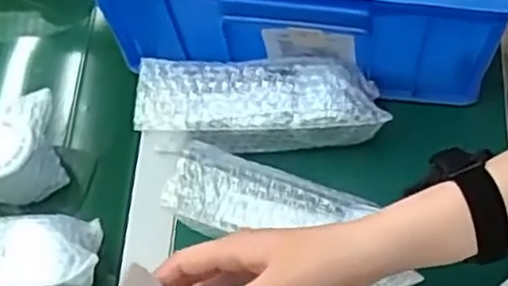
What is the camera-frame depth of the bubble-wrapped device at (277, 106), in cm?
60.5
